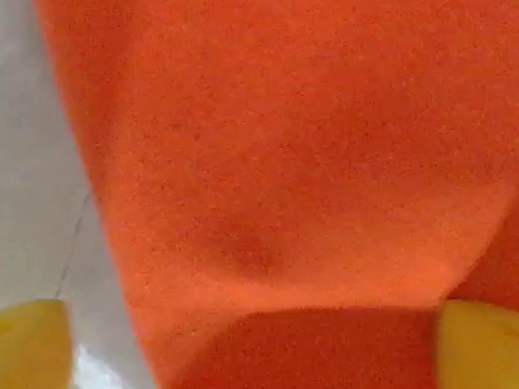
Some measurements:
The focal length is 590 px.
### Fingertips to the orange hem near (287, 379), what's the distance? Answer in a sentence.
The straight-line distance between the gripper tips and the orange hem near (287, 379) is 0.01 m.

